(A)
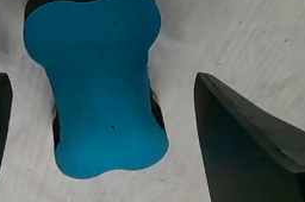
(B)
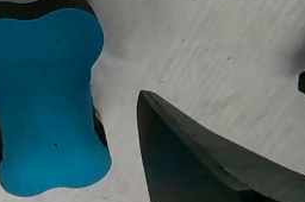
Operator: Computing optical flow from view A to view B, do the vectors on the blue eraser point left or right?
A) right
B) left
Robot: B)
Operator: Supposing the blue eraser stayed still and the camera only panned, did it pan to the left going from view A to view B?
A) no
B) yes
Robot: A)
